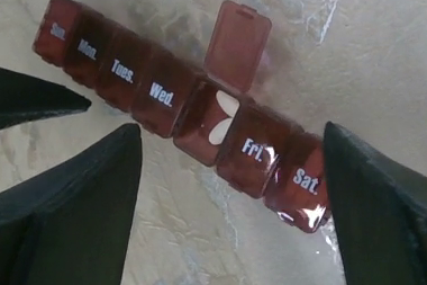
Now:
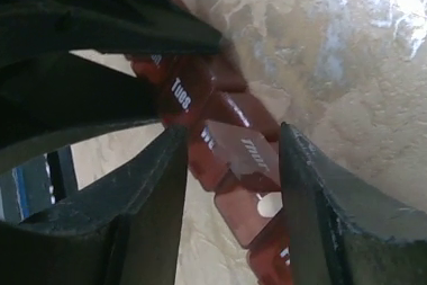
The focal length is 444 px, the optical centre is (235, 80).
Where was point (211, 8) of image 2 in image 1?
[146, 22]
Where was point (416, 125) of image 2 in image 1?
[328, 88]
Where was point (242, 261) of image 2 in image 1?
[192, 233]
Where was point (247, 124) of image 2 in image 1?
moved
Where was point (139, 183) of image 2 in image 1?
on the gripper
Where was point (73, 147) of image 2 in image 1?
out of view
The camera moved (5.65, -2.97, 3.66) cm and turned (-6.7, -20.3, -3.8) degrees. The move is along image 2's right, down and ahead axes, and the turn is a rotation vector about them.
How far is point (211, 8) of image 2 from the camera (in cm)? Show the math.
Match in image 1: (146, 22)
Lens distortion: small
Corrected for the turn = (146, 22) rotated by (6.7, 20.3, 3.8) degrees = (311, -32)
Disparity in x = 311 - 211 = 100 px
Pixels from centre = 311 - 235 = 76 px
Depth = (focal length * move right - pixels from centre * move ahead) / disparity = (444 * 5.65 - 76 * 3.66) / 100 = (2508.6 - 278.16) / 100 = 2230.44 / 100 = 22.3 cm
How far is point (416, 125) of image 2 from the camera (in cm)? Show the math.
Match in image 1: (328, 88)
Lens distortion: small
Corrected for the turn = (328, 88) rotated by (6.7, 20.3, 3.8) degrees = (516, 46)
Disparity in x = 516 - 416 = 100 px
Pixels from centre = 516 - 235 = 281 px
Depth = (focal length * move right - pixels from centre * move ahead) / disparity = (444 * 5.65 - 281 * 3.66) / 100 = (2508.6 - 1028.46) / 100 = 1480.14 / 100 = 14.8 cm
